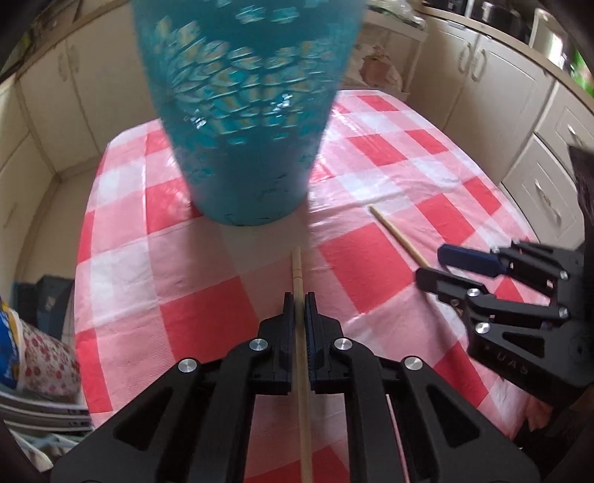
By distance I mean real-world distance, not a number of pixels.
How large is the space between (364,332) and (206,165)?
130 mm

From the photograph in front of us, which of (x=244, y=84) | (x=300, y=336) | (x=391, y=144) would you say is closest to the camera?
(x=244, y=84)

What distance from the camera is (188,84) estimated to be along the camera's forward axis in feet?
0.228

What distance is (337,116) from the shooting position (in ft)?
0.888

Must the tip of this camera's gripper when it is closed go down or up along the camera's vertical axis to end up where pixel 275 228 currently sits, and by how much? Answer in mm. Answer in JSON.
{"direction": "up", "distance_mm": 44}

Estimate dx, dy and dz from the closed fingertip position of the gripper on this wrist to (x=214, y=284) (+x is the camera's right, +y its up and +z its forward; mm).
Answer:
(-50, 9, 1)

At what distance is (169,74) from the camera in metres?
0.066

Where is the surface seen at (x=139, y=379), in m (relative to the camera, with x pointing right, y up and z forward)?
(-0.090, -0.079, 0.090)

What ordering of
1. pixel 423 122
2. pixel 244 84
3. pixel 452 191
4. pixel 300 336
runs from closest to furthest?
pixel 244 84 → pixel 300 336 → pixel 452 191 → pixel 423 122

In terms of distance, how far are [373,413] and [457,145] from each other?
37.84 inches

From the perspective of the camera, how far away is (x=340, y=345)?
7.5cm

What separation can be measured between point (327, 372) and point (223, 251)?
0.105 m

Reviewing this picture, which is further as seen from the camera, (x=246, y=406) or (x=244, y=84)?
(x=244, y=84)

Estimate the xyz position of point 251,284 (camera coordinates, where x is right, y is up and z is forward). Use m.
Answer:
(-0.027, -0.025, 0.135)

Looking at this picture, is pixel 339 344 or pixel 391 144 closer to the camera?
pixel 339 344

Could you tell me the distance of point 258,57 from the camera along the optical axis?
63 millimetres

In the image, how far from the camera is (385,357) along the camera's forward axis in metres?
0.116

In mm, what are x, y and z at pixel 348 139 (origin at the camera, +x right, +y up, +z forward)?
(60, 116, 239)

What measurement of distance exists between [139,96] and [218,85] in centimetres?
98.8

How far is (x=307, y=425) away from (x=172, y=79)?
17.6cm

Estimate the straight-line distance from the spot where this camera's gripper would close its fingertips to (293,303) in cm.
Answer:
1.1

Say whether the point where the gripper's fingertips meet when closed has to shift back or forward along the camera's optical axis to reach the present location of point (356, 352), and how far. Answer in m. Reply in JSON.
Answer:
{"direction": "back", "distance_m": 0.060}

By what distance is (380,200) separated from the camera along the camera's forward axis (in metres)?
0.189

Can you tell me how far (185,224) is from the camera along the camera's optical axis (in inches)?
6.02

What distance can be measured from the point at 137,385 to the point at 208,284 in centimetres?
8.0

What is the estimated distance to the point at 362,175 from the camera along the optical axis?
0.205 metres

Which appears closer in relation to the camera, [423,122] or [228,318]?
[228,318]
